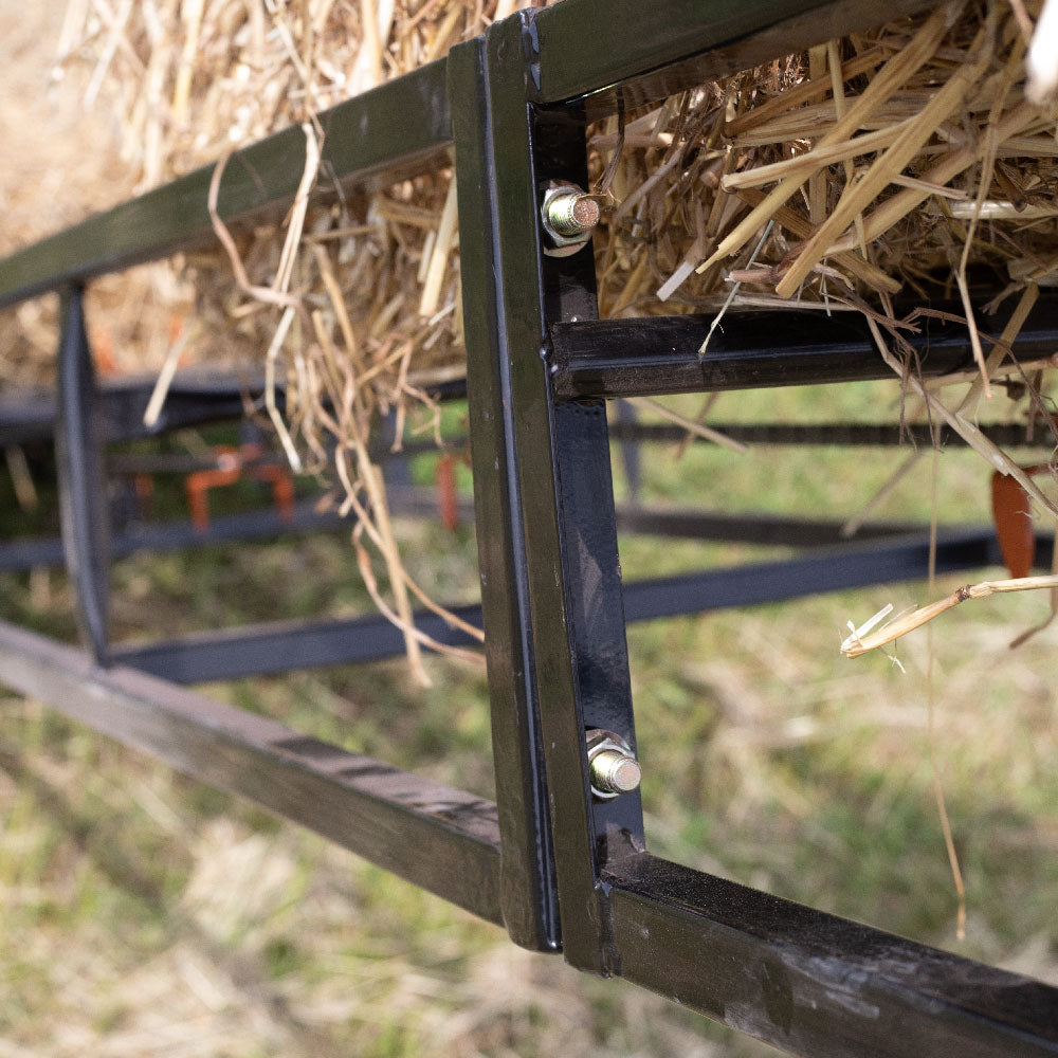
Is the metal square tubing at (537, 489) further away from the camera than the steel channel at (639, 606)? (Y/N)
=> N.
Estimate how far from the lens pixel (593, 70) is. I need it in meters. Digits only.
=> 0.769
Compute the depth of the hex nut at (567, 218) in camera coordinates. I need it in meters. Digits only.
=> 0.803
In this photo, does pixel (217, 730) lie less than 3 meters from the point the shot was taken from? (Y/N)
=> Y.
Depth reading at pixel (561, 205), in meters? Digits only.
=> 0.805
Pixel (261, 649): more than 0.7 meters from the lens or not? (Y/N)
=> Y.
